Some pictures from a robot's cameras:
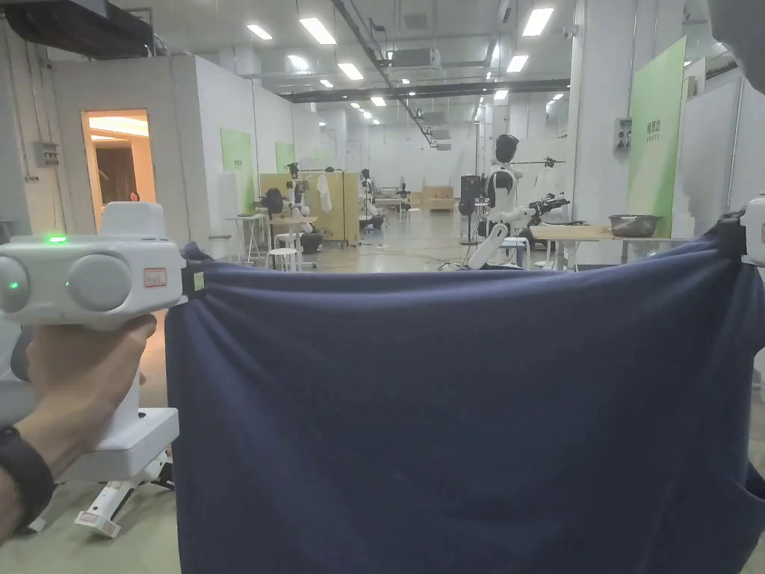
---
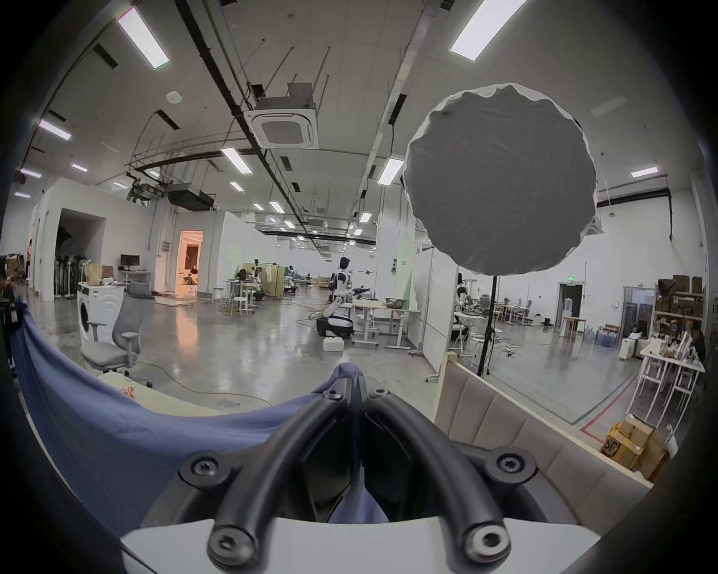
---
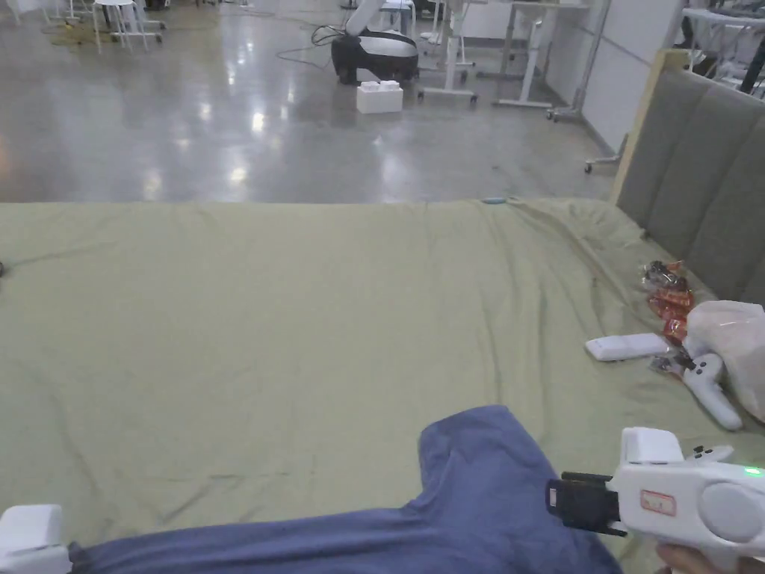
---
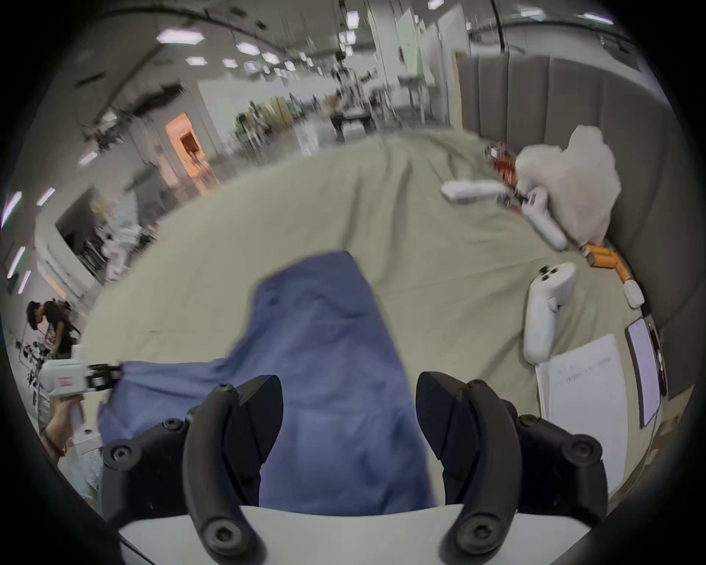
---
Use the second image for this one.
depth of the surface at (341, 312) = 15.0 ft
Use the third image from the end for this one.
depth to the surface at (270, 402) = 5.5 ft
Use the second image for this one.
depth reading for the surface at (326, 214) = 25.0 ft
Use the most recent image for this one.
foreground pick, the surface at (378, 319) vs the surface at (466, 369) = The surface at (466, 369)
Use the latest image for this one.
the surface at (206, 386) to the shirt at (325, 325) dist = 0.6 ft
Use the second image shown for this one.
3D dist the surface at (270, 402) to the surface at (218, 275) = 18.3 ft
